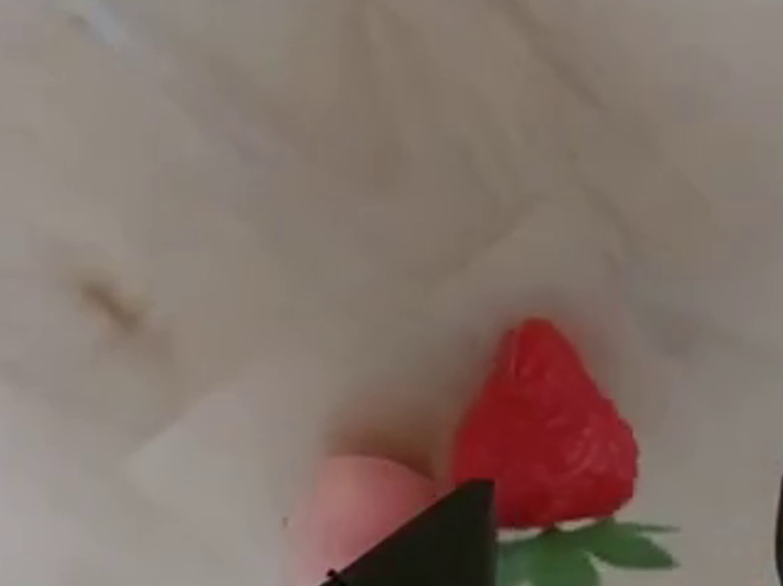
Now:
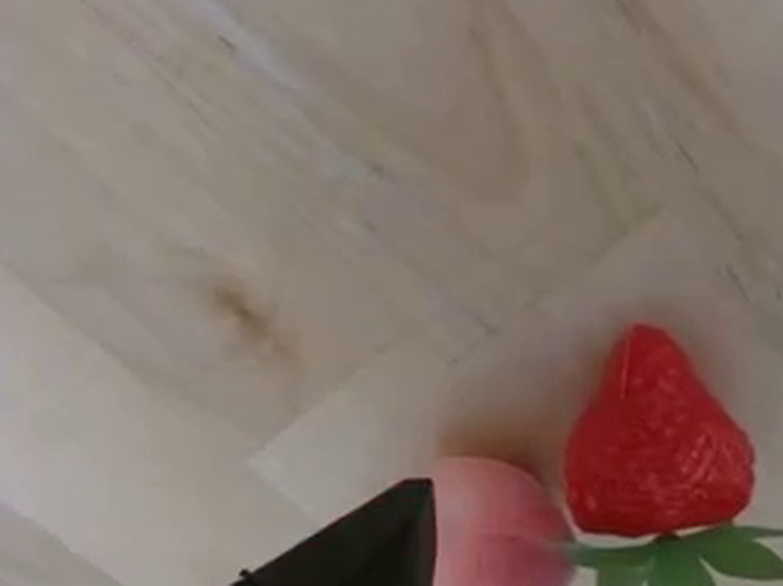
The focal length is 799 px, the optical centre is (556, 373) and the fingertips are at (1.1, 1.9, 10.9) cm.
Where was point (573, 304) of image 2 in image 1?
[454, 295]
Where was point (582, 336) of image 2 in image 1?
[464, 328]
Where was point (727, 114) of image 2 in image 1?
[605, 107]
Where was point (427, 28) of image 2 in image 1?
[300, 12]
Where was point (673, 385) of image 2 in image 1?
[559, 377]
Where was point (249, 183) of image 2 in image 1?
[118, 172]
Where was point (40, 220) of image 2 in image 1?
out of view
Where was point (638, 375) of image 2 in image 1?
[527, 368]
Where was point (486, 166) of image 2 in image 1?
[363, 155]
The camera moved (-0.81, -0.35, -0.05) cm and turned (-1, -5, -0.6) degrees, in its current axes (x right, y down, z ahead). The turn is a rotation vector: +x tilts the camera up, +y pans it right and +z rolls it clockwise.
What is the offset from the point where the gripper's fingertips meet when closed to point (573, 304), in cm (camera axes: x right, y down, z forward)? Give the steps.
Match in image 1: (454, 295)
Lens distortion: small
With the camera's turn undone = (454, 295) rotated by (1, 5, 0.6) degrees = (525, 281)
Shift in x = 525 − 573 = -48 px
Pixels from centre = 525 − 556 = -31 px
Depth = (focal length × move right − pixels from centre × move ahead) / shift = (799 × (-0.81) − (-31) × (-0.05)) / (-48) = (-647.19 − 1.55) / (-48) = -648.74 / (-48) = 13.5 cm
Right of the camera = (x − centre x) × depth / focal length = (573 − 556) × 13.5 / 799 = 0.3 cm
Down from the camera = (y − centre y) × depth / focal length = (304 − 373) × 13.5 / 799 = -1.2 cm
Offset = (right, down, depth) − fingertips = (0.3, -1.2, 13.5) − (1.1, 1.9, 10.9) = (-0.8, -3.1, 2.6) cm
Would closing now pinch that exact spot? no
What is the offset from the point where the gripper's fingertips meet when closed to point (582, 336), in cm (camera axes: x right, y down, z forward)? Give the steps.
Match in image 1: (464, 328)
Lens distortion: small
With the camera's turn undone = (464, 328) rotated by (1, 5, 0.6) degrees = (535, 314)
Shift in x = 535 − 582 = -47 px
Pixels from centre = 535 − 556 = -21 px
Depth = (focal length × move right − pixels from centre × move ahead) / shift = (799 × (-0.81) − (-21) × (-0.05)) / (-47) = (-647.19 − 1.05) / (-47) = -648.24 / (-47) = 13.8 cm
Right of the camera = (x − centre x) × depth / focal length = (582 − 556) × 13.8 / 799 = 0.4 cm
Down from the camera = (y − centre y) × depth / focal length = (336 − 373) × 13.8 / 799 = -0.6 cm
Offset = (right, down, depth) − fingertips = (0.4, -0.6, 13.8) − (1.1, 1.9, 10.9) = (-0.7, -2.5, 2.9) cm
Would closing now pinch that exact spot? no
